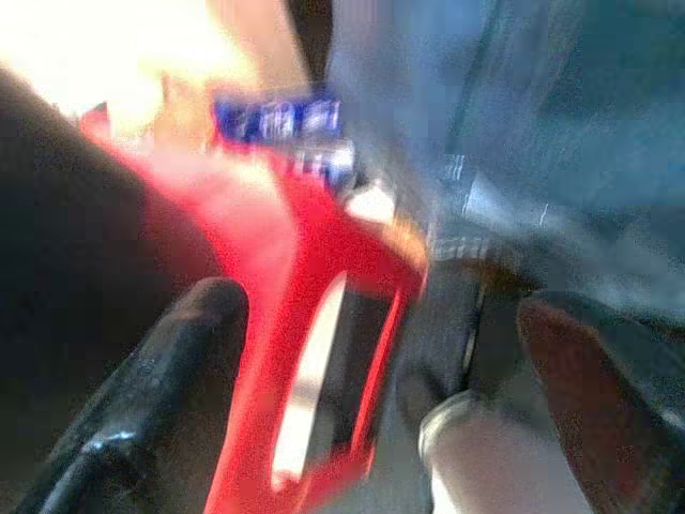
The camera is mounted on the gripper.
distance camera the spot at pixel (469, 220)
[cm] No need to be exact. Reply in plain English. From where the picture was taken, the spot at pixel (469, 220) is about 45 cm away.
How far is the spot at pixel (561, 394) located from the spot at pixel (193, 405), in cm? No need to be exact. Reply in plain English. Going straight from the spot at pixel (561, 394) to the spot at pixel (193, 405) covers 7 cm.
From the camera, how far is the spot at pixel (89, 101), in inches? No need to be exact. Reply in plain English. The depth of the spot at pixel (89, 101) is 31 in.
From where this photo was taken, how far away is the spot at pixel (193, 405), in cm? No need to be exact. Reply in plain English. Seen from the camera, the spot at pixel (193, 405) lies at a depth of 6 cm.
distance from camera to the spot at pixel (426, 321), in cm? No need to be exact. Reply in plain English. Along the camera's viewing axis, the spot at pixel (426, 321) is 66 cm out.
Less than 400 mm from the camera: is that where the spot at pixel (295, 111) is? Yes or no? No.
